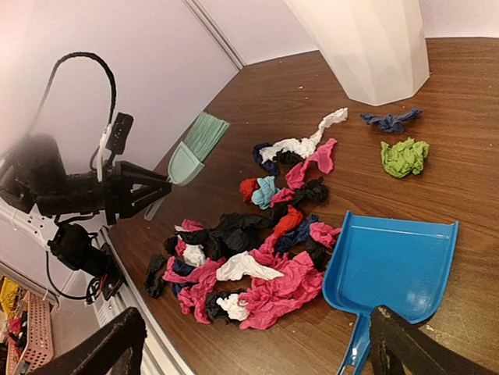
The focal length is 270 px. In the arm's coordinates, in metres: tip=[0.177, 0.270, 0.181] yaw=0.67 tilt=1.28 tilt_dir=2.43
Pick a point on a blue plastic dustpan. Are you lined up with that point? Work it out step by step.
Blue plastic dustpan: at (388, 262)
Going straight down, the gripper lands at: (355, 359)
Error right in the image: about 0.049 m
Error up in the image: about 0.088 m
Image right, in the arm's axes = (cos(yaw), sin(yaw)) = (cos(0.67), sin(0.67)) = (0.784, 0.621)
Image up, in the arm's axes = (-sin(yaw), cos(yaw)) = (-0.621, 0.784)
Move = error right * image right + error up * image up = 0.049 * (0.784, 0.621) + 0.088 * (-0.621, 0.784) = (-0.016, 0.099) m
Goal = tip + move = (0.177, 0.270) + (-0.016, 0.099) = (0.161, 0.369) m
Length of the move = sqrt((-0.016)^2 + 0.099^2) = 0.100 m
Lined up (within 0.02 m)? 0.100 >= 0.02, so no
